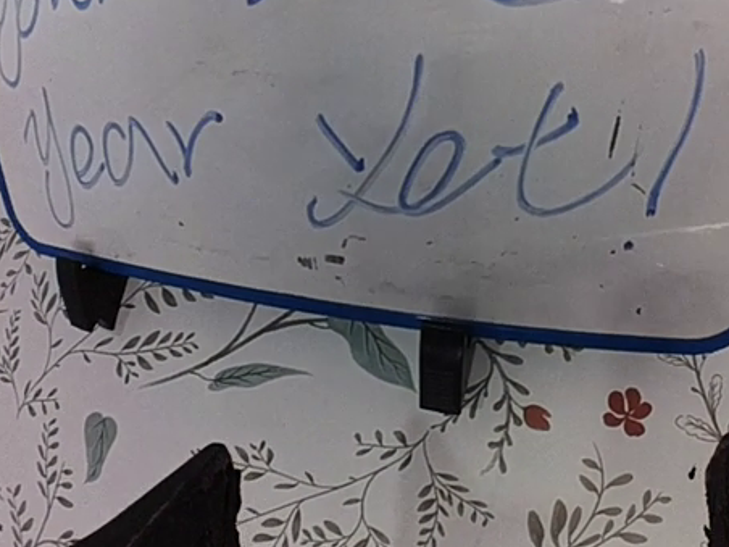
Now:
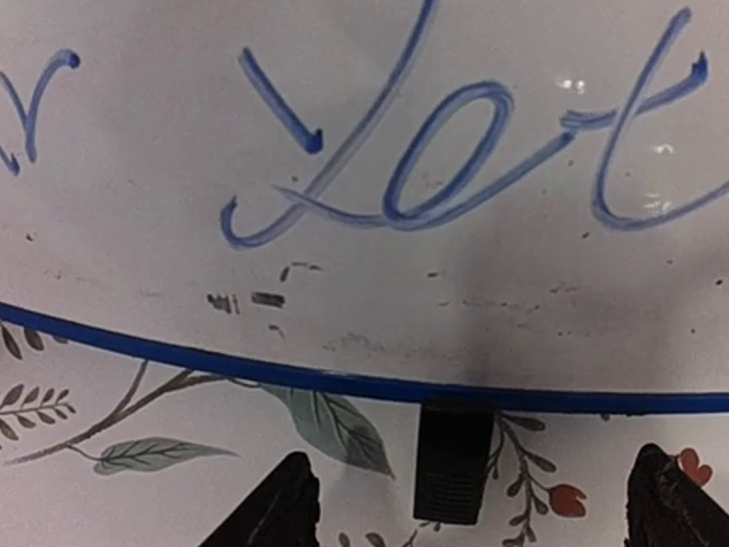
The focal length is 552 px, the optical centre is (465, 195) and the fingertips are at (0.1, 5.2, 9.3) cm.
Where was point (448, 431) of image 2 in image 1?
[435, 340]
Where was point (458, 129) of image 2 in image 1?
[436, 158]
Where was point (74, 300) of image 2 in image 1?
[208, 264]
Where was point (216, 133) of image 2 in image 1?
[304, 160]
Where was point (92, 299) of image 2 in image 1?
[221, 263]
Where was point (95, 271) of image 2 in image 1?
[225, 244]
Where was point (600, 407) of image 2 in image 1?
[546, 339]
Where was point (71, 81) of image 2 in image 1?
[216, 130]
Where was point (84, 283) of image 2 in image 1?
[217, 252]
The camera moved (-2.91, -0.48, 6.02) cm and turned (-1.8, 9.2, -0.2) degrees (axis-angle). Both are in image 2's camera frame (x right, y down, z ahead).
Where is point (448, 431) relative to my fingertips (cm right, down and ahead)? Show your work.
Same point in image 1: (435, 340)
Lens distortion: too large to triangulate
Depth ≈ 9.2 cm
Right of the camera ≈ -0.3 cm
Down from the camera ≈ 4.2 cm
Offset = (right, down, depth) − fingertips = (-0.3, 4.2, 9.2) − (0.1, 5.2, 9.3) = (-0.4, -1.0, -0.1) cm
Is that point where the fingertips would close? yes
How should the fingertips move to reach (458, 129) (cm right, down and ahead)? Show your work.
Same point in image 1: (436, 158)
Lens distortion: small
With the camera's turn undone = (436, 158) rotated by (1.8, -9.2, 0.2) degrees = (346, 139)
Disparity in x = 346 − 458 = -112 px
Pixels from centre = 346 − 465 = -119 px
Depth = (focal length × move right − pixels from centre × move ahead) / disparity = (552 × (-2.91) − (-119) × 6.02) / (-112) = (-1606.32 − (-716.38)) / (-112) = -889.94 / (-112) = 7.9 cm
Right of the camera = (x − centre x) × depth / focal length = (458 − 465) × 7.9 / 552 = -0.1 cm
Down from the camera = (y − centre y) × depth / focal length = (129 − 195) × 7.9 / 552 = -0.9 cm
Offset = (right, down, depth) − fingertips = (-0.1, -0.9, 7.9) − (0.1, 5.2, 9.3) = (-0.2, -6.1, -1.4) cm
Is that point where the fingertips would close? no
